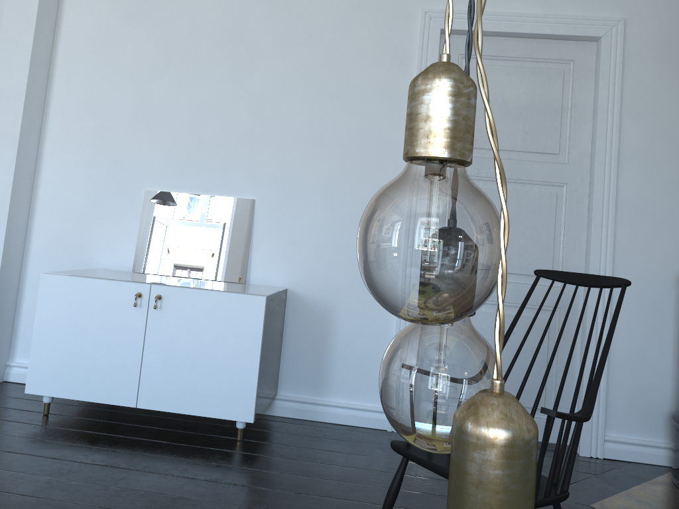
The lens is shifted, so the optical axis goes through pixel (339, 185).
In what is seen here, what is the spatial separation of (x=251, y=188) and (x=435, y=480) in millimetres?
1866

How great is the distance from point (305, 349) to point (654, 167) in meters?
2.25

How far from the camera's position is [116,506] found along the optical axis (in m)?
2.15

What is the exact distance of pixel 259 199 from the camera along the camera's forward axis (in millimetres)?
3528

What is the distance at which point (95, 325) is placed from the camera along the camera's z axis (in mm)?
2979

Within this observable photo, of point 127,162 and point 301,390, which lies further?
point 127,162

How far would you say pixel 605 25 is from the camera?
339cm

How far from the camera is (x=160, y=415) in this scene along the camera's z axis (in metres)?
3.19

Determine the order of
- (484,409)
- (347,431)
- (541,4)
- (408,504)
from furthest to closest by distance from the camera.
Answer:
(541,4), (347,431), (408,504), (484,409)

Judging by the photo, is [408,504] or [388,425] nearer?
[408,504]

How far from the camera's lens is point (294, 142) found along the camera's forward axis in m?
3.54

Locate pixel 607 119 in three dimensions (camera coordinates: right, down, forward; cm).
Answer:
(153, -37, 334)

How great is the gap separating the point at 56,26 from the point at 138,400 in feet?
7.96

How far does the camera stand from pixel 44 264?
3632mm

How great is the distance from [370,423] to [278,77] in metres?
2.11

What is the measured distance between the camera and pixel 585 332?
3.25 metres

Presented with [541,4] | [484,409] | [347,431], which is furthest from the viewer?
[541,4]

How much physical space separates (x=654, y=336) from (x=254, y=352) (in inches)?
85.8

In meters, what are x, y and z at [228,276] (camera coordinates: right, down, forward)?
(-0.66, 0.54, 3.45)

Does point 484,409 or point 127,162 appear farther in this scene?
point 127,162

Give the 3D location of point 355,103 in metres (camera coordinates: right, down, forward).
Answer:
(0.09, -0.49, 3.53)

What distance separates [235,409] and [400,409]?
277cm

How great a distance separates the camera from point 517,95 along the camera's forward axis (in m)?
3.48
